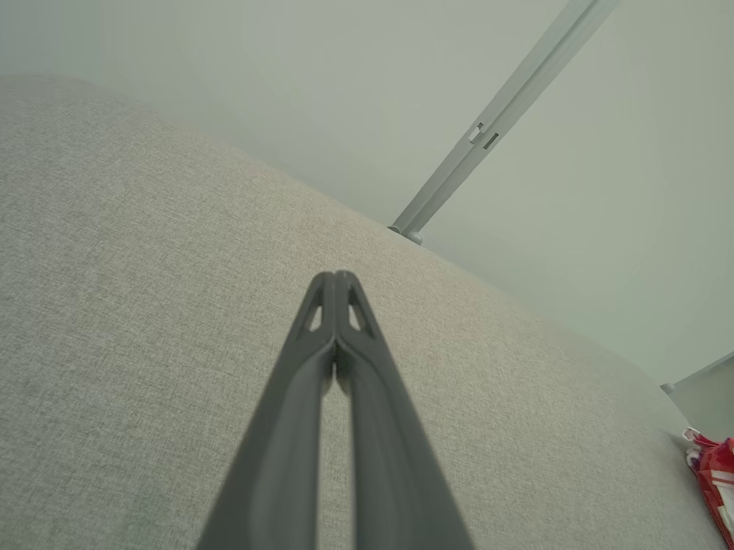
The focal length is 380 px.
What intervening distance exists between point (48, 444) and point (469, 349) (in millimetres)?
336

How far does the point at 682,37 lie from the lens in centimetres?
63.2

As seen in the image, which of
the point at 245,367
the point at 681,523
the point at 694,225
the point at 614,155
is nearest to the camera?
the point at 245,367

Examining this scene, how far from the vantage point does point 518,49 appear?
62.8 centimetres

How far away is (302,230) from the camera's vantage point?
0.36 m

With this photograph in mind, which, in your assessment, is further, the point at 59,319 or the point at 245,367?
the point at 245,367

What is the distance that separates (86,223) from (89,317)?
0.259 feet

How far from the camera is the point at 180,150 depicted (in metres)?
0.35

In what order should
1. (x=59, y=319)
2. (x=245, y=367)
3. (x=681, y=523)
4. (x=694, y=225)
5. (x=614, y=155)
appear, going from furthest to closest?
1. (x=694, y=225)
2. (x=614, y=155)
3. (x=681, y=523)
4. (x=245, y=367)
5. (x=59, y=319)

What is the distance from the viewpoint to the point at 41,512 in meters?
0.14

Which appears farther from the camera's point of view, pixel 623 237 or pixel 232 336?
pixel 623 237

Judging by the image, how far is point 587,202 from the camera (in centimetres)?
81.9

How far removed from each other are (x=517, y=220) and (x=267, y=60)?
0.60m

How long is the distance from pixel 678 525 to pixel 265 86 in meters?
0.81

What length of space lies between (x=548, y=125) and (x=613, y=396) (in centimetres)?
48.3

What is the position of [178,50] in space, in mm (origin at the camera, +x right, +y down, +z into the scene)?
(-327, -396, 599)

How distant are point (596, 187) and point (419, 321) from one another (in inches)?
25.21

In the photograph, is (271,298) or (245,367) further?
(271,298)

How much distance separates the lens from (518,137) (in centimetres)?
73.4

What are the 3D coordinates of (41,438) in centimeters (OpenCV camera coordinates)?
(-14.4, 7.4, 14.9)

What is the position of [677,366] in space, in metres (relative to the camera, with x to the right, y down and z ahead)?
(0.886, 0.262, 1.149)

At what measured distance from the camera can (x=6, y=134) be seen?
246mm

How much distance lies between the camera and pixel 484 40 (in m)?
0.62
